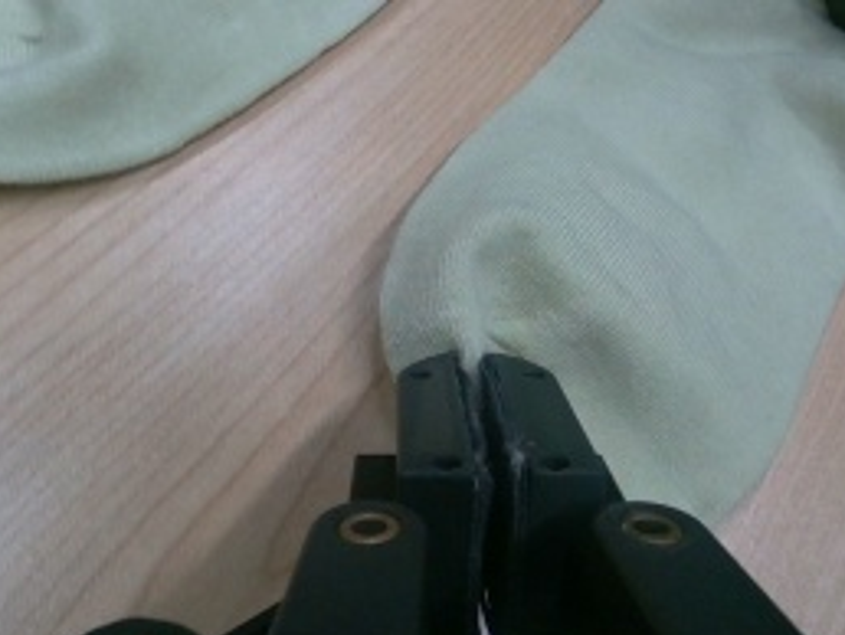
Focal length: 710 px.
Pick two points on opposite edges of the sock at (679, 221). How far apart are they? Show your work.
Actual span ~ 7.6 cm
Edge pixels: (507, 106), (823, 317)
Span in pixels = sqrt((823 - 507)**2 + (317 - 106)**2) = 380 px
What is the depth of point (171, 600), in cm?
9.6
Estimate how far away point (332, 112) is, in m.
0.14
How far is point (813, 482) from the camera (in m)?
0.13
